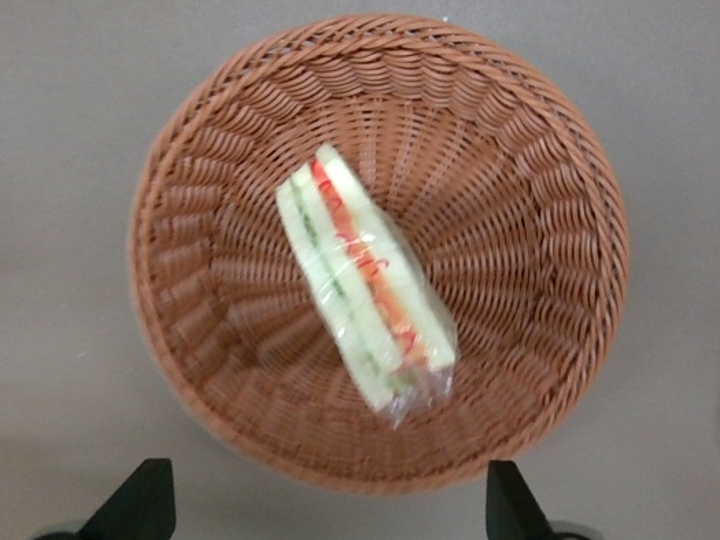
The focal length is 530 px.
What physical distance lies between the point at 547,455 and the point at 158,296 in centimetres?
30.6

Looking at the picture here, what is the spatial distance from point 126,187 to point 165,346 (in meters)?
0.112

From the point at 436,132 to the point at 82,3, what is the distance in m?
0.228

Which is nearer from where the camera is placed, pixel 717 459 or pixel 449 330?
pixel 449 330

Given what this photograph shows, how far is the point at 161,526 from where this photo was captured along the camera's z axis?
5.47 inches

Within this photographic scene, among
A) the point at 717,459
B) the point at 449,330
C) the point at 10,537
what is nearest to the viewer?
the point at 449,330

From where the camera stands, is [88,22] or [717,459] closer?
[88,22]

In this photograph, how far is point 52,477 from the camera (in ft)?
1.408

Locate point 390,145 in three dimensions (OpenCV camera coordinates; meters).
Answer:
(0.019, -0.076, 0.329)

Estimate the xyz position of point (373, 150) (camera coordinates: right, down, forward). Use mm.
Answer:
(9, -73, 330)

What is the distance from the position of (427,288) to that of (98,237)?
23.7 cm

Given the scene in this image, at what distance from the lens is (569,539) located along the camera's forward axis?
101mm

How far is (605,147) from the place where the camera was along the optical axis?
33.7cm

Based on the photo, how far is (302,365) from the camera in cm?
38.1

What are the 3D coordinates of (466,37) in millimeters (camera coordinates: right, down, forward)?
(54, -116, 270)

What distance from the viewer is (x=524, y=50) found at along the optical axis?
325 millimetres

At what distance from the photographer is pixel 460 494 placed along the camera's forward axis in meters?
0.413

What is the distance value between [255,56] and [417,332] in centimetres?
16.4

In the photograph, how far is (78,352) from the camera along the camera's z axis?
39.7 centimetres

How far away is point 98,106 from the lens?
34.9cm

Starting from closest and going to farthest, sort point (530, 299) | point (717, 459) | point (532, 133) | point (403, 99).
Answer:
point (532, 133) < point (403, 99) < point (530, 299) < point (717, 459)

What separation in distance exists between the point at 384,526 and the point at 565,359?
21.3 centimetres

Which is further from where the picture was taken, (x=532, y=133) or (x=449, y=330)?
(x=532, y=133)
